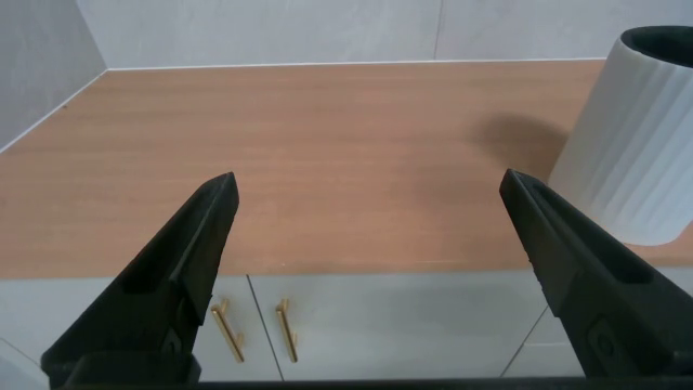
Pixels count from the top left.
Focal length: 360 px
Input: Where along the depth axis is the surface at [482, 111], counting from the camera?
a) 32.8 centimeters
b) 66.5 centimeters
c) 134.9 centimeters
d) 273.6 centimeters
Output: b
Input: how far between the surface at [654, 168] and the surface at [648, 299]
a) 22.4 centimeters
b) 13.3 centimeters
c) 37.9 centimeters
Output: c
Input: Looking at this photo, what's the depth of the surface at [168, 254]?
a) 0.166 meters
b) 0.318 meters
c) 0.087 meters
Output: c
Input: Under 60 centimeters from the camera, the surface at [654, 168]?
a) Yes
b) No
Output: a
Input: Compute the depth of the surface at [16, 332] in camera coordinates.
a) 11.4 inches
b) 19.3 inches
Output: b
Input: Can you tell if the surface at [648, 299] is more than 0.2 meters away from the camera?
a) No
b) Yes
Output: a
